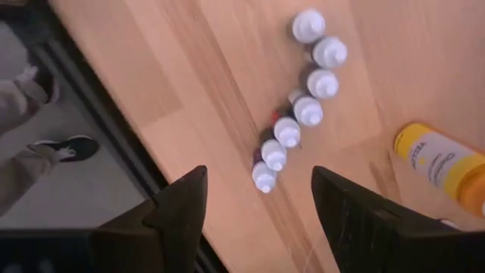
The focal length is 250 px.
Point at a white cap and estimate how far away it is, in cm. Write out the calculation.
Position in the image: (286, 128)
Opposite edges: (273, 132), (299, 132)
Apparent size = 299 - 273 = 26 px
True size ≈ 1.7 cm
Distance = focal length · true size / apparent size = 250 · 1.7 / 26 = 16.3 cm
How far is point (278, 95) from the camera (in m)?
0.19
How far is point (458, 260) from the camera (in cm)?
4.4
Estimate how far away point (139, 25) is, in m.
0.17
